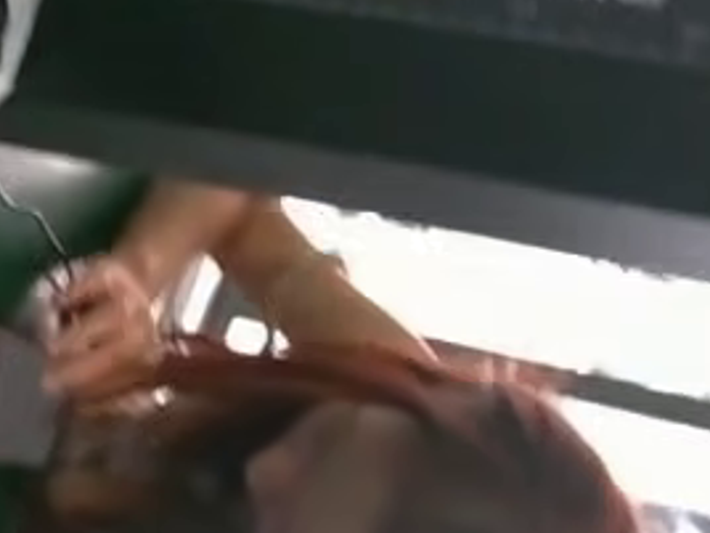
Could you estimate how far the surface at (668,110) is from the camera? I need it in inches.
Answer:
Roughly 16.3 in.
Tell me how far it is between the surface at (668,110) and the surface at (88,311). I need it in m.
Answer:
Around 0.366 m.
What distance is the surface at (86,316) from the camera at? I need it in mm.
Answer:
Somewhere near 660 mm.
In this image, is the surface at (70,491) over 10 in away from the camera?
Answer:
yep
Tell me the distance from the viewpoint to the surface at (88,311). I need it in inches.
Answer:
26.0 in.
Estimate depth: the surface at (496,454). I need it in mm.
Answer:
Close to 617 mm.
